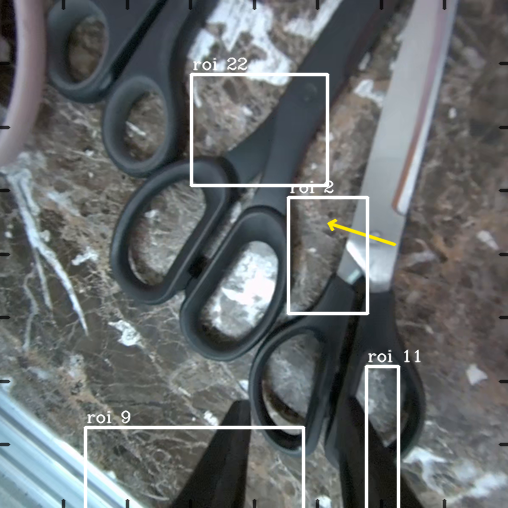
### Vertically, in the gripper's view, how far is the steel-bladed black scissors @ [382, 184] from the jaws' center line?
65 mm up

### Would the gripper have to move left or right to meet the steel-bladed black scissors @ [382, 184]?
right

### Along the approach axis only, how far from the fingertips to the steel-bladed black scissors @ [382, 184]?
30 mm

